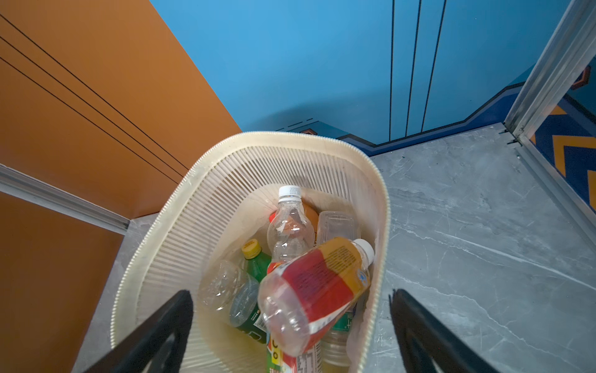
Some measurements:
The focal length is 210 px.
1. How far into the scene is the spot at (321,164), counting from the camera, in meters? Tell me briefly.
Seen from the camera, the spot at (321,164) lies at a depth of 0.25 m.
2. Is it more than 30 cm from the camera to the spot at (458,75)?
Yes
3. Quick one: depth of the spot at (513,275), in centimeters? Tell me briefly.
In this image, the depth of the spot at (513,275) is roughly 34 cm.
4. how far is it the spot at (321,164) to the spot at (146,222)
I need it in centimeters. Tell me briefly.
The distance of the spot at (321,164) from the spot at (146,222) is about 72 cm.
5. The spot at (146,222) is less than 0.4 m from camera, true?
No
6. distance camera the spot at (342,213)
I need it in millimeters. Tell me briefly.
The distance between the lens and the spot at (342,213) is 300 mm.
